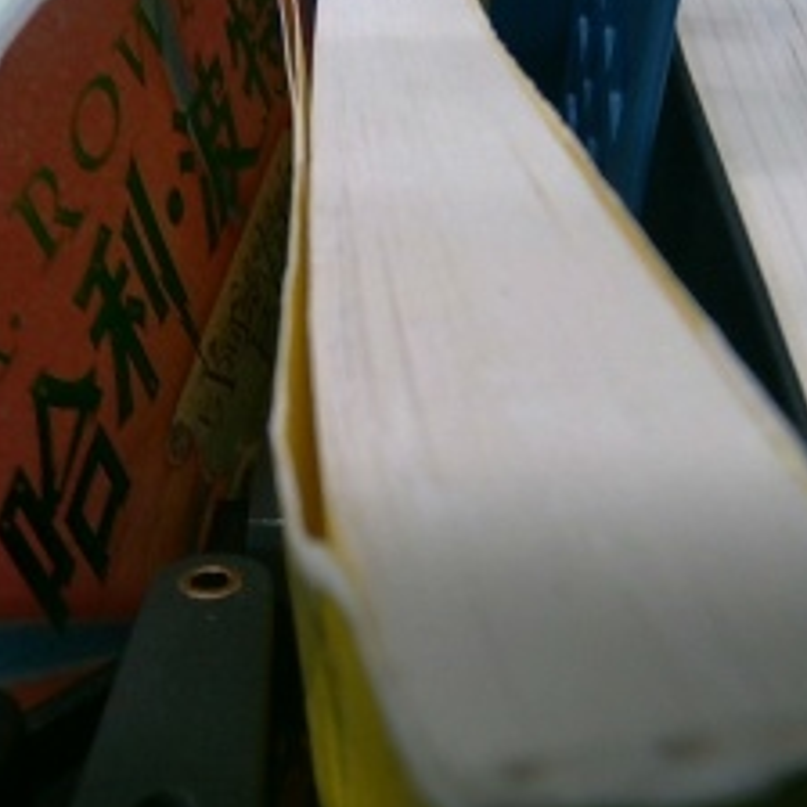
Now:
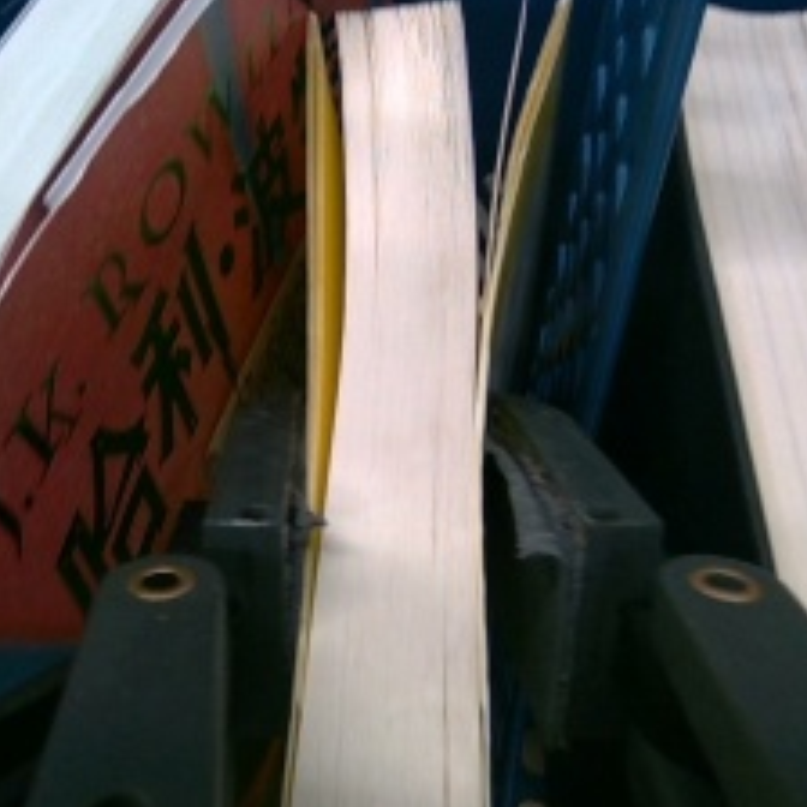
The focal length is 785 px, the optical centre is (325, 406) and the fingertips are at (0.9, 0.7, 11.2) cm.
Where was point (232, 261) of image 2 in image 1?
[181, 208]
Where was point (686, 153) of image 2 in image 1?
[685, 69]
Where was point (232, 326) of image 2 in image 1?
[188, 282]
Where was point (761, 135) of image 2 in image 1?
[764, 48]
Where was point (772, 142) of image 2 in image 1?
[777, 55]
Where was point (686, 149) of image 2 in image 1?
[684, 66]
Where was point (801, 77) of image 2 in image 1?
out of view
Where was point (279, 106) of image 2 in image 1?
[215, 46]
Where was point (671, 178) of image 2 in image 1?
[672, 96]
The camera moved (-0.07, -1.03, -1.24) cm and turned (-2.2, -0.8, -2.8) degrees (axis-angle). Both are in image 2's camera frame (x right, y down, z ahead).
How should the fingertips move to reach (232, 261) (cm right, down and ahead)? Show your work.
Same point in image 1: (181, 208)
Lens distortion: small
With the camera's turn undone = (181, 208) rotated by (2.2, 0.8, 2.8) degrees = (201, 170)
Parallax in y = 170 - 261 = -91 px
Pixels from centre = 170 - 406 = -236 px
Depth = (focal length · move down - pixels from centre · move ahead) / parallax = (785 · (-1.03) - (-236) · (-1.24)) / (-91) = (-808.55 - 292.64) / (-91) = -1101.19 / (-91) = 12.1 cm
Right of the camera = (x - centre x) · depth / focal length = (232 - 325) · 12.1 / 785 = -1.4 cm
Down from the camera = (y - centre y) · depth / focal length = (261 - 406) · 12.1 / 785 = -2.2 cm
Offset = (right, down, depth) - fingertips = (-1.4, -2.2, 12.1) - (0.9, 0.7, 11.2) = (-2.3, -2.9, 0.9) cm
Would the fingertips close on that exact spot? no
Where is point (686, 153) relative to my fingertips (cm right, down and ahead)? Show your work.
Same point in image 1: (685, 69)
Lens distortion: small
With the camera's turn undone = (685, 69) rotated by (2.2, 0.8, 2.8) degrees = (722, 49)
Parallax in y = 49 - 153 = -104 px
Pixels from centre = 49 - 406 = -357 px
Depth = (focal length · move down - pixels from centre · move ahead) / parallax = (785 · (-1.03) - (-357) · (-1.24)) / (-104) = (-808.55 - 442.68) / (-104) = -1251.23 / (-104) = 12.0 cm
Right of the camera = (x - centre x) · depth / focal length = (686 - 325) · 12.0 / 785 = 5.5 cm
Down from the camera = (y - centre y) · depth / focal length = (153 - 406) · 12.0 / 785 = -3.9 cm
Offset = (right, down, depth) - fingertips = (5.5, -3.9, 12.0) - (0.9, 0.7, 11.2) = (4.6, -4.6, 0.8) cm
Would the fingertips close on that exact spot? no
